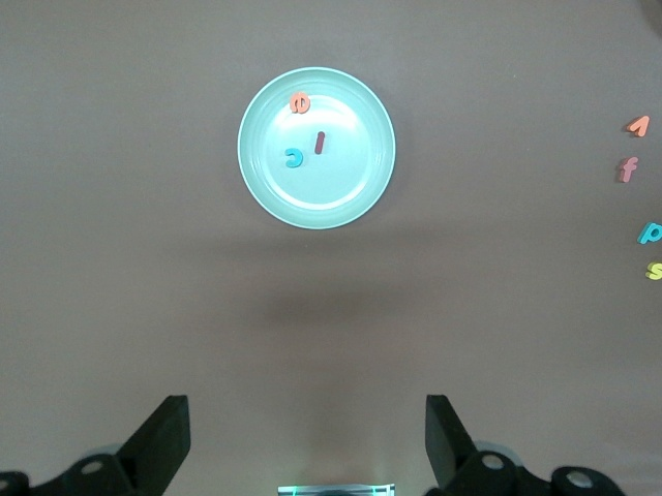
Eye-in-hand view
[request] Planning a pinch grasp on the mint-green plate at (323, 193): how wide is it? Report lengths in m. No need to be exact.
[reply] ~0.20 m
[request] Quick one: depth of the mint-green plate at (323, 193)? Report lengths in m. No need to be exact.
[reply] ~0.53 m
